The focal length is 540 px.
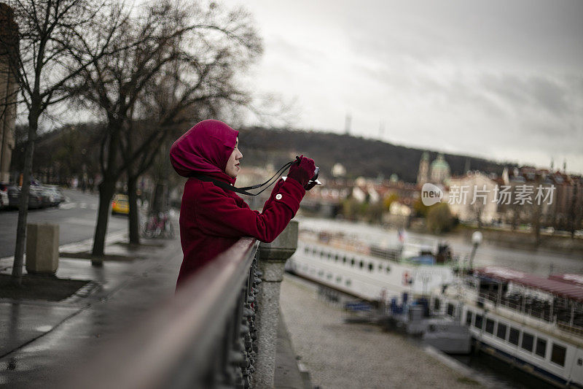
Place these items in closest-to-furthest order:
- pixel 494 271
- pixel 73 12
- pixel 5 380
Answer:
1. pixel 5 380
2. pixel 73 12
3. pixel 494 271

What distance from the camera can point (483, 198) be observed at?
1077cm

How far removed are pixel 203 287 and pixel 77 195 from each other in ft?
64.6

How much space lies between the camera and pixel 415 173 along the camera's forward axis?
63781 millimetres

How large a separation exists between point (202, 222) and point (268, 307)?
244 cm

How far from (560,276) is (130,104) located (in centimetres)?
2258

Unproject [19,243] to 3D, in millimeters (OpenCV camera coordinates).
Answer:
(-4836, 867, 9562)

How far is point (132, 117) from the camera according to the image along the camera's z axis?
19.5 meters

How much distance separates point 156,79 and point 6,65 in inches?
230

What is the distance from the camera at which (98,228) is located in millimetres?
15547

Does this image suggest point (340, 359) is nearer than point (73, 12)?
No

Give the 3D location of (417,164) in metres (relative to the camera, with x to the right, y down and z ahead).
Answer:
(14.62, -3.45, 62.22)

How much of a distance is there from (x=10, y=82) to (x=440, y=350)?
25.4 meters

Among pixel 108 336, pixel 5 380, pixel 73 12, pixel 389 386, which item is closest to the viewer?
pixel 5 380

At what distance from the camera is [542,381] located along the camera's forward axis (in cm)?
2352

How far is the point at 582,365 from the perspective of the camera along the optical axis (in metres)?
21.4

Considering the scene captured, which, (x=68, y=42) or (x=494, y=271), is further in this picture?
(x=494, y=271)

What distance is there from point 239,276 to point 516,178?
419 inches

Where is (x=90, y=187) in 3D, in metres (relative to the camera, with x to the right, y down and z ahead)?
(-7.94, -0.26, 21.28)

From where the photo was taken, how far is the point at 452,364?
26109 mm

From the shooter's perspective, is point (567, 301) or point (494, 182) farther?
point (567, 301)

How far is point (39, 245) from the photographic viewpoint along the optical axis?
36.4 feet

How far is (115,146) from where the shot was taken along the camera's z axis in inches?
631
